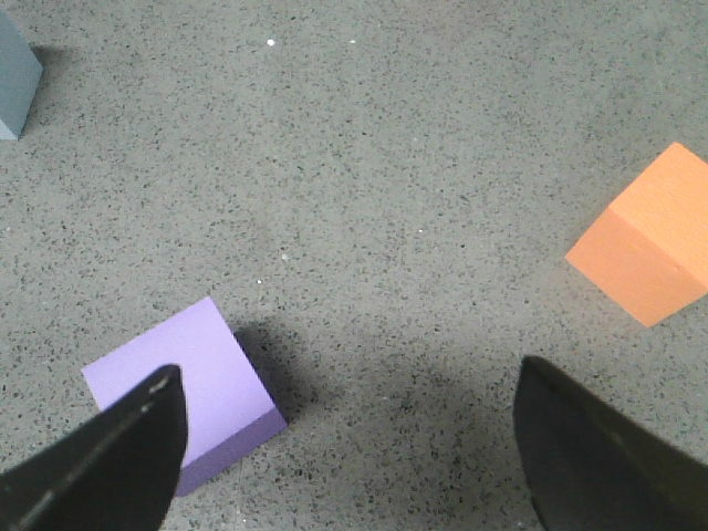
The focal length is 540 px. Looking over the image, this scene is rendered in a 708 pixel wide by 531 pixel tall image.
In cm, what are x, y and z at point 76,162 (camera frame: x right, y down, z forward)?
(-17.3, -5.7, 34.6)

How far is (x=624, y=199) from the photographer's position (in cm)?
27.3

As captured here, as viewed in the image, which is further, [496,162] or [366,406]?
[496,162]

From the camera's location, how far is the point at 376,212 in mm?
336

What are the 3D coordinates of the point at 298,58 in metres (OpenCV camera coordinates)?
(-0.037, -0.137, 0.386)

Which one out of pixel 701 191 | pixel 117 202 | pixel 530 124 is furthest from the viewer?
pixel 530 124

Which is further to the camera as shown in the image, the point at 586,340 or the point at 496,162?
the point at 496,162

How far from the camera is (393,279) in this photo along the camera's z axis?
1.043 feet

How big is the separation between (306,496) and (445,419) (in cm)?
8.0

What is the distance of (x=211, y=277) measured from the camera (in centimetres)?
31.6

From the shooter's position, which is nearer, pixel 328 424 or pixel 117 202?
pixel 328 424

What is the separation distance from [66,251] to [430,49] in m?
0.28

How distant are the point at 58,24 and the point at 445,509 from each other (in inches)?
15.98

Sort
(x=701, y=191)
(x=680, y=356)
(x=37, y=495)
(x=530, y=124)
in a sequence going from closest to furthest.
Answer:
(x=37, y=495), (x=701, y=191), (x=680, y=356), (x=530, y=124)

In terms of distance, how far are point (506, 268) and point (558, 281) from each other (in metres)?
0.03

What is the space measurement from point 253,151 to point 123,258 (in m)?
0.10

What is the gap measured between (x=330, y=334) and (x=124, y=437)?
0.22 metres

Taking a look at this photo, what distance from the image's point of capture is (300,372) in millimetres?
294

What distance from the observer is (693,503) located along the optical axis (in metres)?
0.06

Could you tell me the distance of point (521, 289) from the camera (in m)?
0.32

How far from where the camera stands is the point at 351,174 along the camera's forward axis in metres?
0.35

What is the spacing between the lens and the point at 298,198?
33.9cm

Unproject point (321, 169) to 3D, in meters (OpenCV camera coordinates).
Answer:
(-0.019, -0.053, 0.348)
